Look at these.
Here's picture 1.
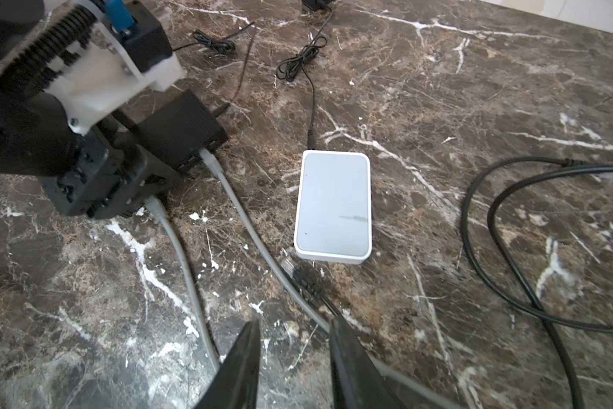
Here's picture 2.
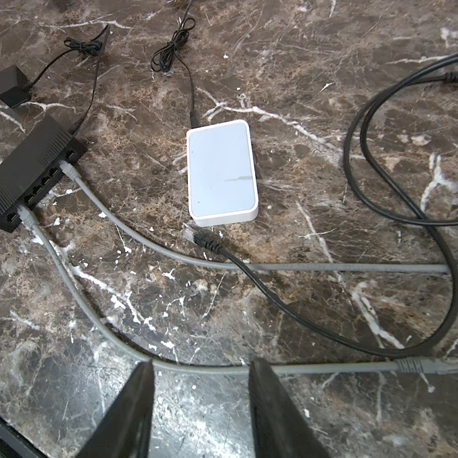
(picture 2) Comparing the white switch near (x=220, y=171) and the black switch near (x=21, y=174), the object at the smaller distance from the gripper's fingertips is the white switch.
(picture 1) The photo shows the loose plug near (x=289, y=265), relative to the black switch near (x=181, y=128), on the right.
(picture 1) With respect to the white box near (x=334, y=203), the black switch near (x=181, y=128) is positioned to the left in the frame.
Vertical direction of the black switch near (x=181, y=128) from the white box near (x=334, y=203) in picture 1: up
